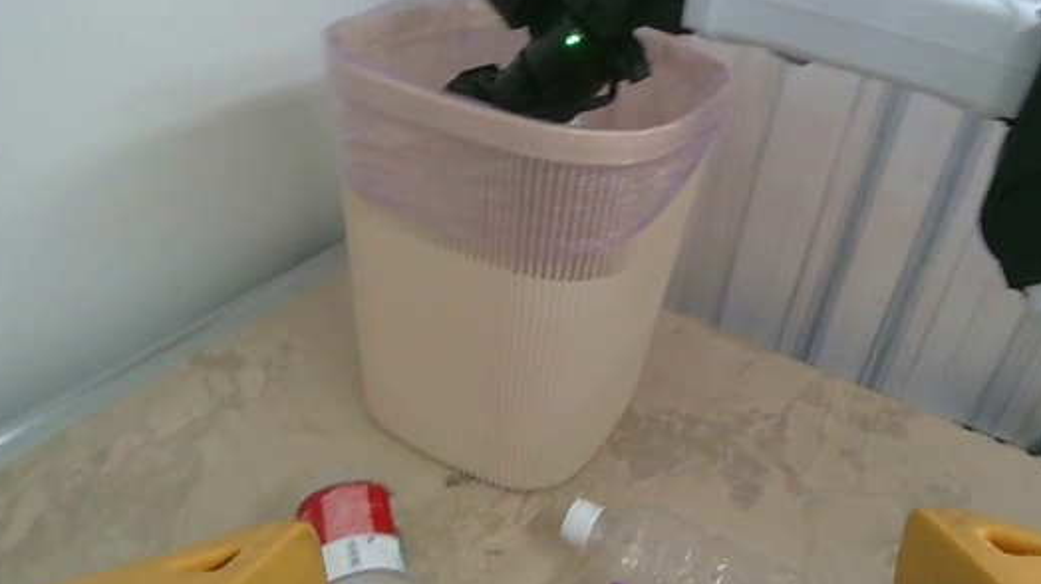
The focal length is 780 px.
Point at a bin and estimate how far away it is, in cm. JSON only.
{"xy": [515, 239], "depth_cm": 45.0}
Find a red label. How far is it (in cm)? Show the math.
Position in the image: (342, 509)
Endpoints: (299, 518), (389, 505)
Apparent span = sqrt((389 - 299)^2 + (518 - 505)^2) = 91 px
True span: about 5.4 cm
Depth = focal length * true span / apparent span = 780 * 5.4 / 91 = 46.3 cm
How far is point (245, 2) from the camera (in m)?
0.71
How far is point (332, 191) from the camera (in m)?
0.90
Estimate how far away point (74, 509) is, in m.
0.52
